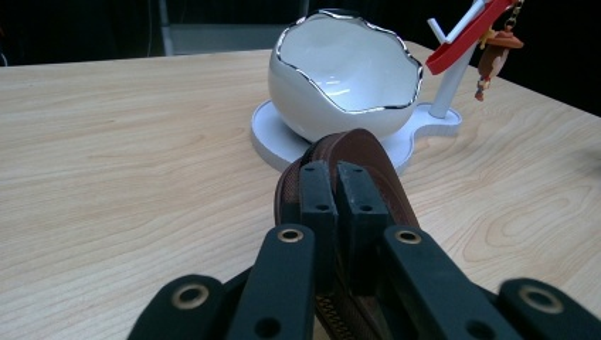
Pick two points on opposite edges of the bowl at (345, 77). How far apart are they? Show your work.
Actual size ≈ 13.4 cm
Opposite edges: (268, 75), (421, 75)
Apparent size = 421 − 268 = 153 px
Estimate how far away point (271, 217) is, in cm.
23.3
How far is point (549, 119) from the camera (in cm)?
43.8
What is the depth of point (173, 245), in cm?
20.3
